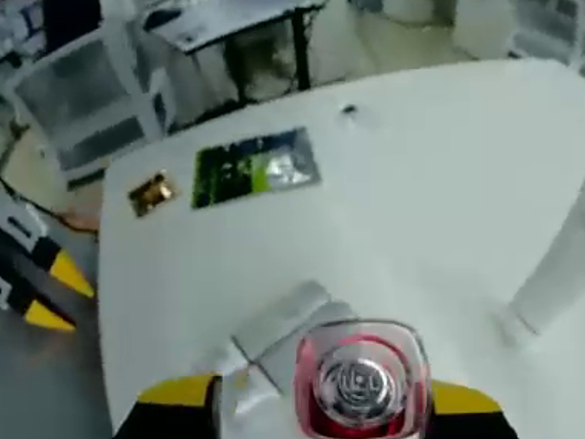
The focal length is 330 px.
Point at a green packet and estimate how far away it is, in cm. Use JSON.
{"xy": [251, 166], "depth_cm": 38.9}
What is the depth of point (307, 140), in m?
0.420
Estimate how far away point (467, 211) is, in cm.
33.1
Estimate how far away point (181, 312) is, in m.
0.274
